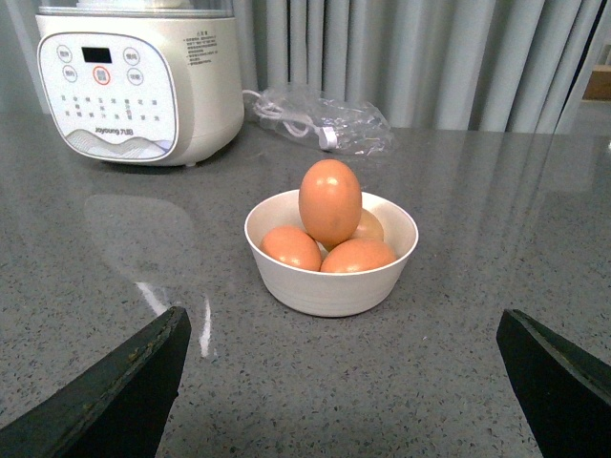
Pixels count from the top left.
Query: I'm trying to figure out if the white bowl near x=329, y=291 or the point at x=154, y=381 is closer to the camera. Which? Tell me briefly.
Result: Closer: the point at x=154, y=381
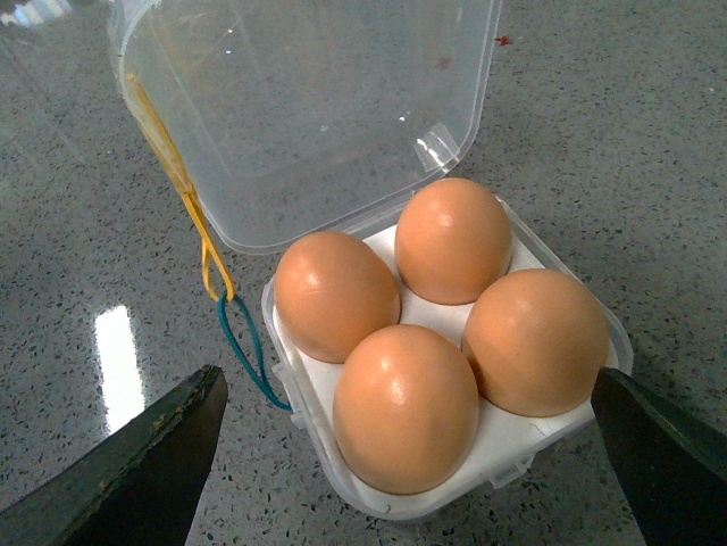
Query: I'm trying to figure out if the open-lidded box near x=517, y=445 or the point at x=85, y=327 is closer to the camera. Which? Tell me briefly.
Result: Closer: the open-lidded box near x=517, y=445
